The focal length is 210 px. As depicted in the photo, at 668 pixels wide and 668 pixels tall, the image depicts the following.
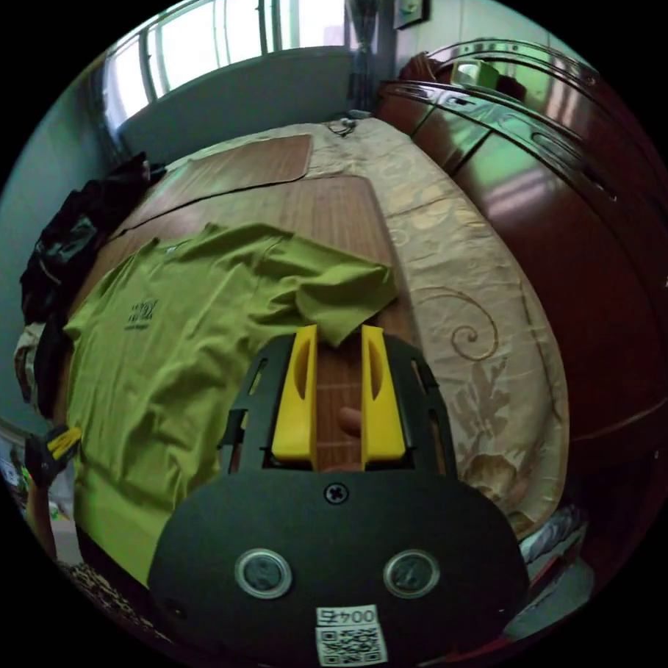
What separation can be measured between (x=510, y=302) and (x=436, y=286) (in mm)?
113

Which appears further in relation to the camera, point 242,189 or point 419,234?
point 242,189

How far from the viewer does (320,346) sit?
0.268 metres

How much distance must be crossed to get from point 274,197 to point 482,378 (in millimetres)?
584

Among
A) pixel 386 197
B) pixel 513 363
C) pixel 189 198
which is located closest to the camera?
pixel 513 363

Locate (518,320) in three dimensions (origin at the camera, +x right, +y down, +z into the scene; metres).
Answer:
(0.242, -0.020, 0.202)

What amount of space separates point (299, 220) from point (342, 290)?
9.63 inches

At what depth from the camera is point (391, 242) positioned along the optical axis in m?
0.349

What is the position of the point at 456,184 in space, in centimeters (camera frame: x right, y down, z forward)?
(26.6, -33.4, 33.2)

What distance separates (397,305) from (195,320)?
0.321m

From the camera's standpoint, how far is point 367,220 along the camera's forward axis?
383mm

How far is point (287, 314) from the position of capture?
0.276 metres

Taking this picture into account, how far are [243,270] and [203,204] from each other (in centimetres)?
39.2

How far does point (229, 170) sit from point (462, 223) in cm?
79.4

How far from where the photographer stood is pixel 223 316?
285 millimetres

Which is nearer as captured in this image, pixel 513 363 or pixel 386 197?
pixel 513 363

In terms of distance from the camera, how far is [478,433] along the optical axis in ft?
0.627

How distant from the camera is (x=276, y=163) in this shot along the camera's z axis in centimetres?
55.9

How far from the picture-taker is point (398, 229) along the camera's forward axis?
0.357 meters

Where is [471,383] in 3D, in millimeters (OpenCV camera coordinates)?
(173, 62, 218)

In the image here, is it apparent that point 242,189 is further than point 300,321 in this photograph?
Yes

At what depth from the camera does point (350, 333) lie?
27.2 cm

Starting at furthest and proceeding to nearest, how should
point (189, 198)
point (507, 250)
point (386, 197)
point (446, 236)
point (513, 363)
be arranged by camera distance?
point (189, 198) > point (386, 197) > point (446, 236) > point (507, 250) > point (513, 363)
